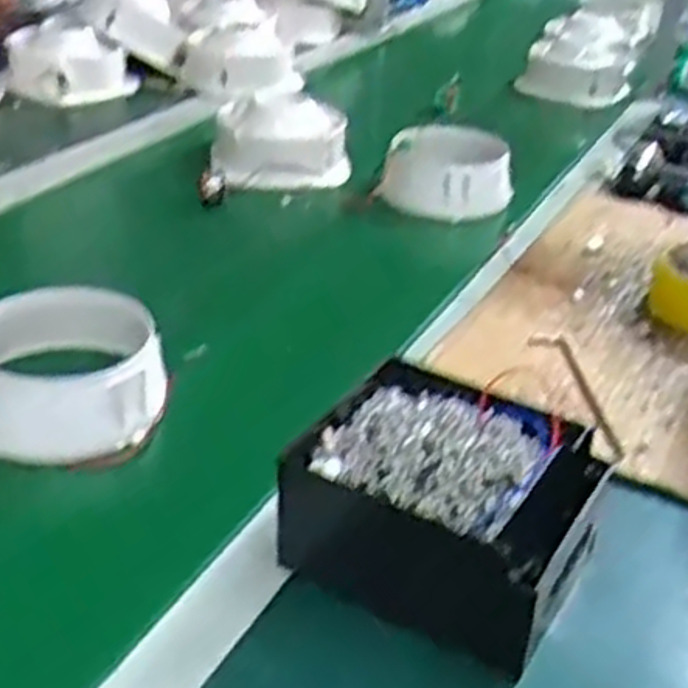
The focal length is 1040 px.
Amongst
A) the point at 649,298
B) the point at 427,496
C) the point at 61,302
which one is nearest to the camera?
the point at 427,496

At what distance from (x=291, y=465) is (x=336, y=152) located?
23.13 inches

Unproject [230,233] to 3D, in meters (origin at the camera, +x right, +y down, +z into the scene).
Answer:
(-0.110, -0.107, 1.003)

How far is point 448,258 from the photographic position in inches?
39.80

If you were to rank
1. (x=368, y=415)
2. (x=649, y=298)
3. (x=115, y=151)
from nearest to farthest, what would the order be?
(x=368, y=415), (x=649, y=298), (x=115, y=151)

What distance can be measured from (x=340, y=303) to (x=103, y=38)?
0.475 metres

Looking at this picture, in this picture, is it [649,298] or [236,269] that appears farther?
[236,269]

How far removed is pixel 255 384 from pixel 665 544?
50.9cm

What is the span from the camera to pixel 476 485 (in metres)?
0.510

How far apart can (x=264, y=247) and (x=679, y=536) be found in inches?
21.27

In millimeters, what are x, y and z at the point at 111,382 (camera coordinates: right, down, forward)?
(-138, 23, 621)

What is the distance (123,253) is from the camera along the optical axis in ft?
3.229

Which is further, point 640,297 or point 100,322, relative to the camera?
point 640,297

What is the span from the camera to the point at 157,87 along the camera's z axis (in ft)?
4.230

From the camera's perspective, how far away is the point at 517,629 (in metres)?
0.482

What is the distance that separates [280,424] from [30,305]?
40.8cm

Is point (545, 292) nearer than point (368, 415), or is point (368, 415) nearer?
point (368, 415)

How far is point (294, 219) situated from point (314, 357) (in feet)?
0.447

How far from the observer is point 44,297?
2.129 ft

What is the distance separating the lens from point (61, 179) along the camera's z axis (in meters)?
0.954

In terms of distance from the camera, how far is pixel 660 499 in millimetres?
607

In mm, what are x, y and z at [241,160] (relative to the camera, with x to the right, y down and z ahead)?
(-101, -180, 1016)

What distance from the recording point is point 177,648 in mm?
504
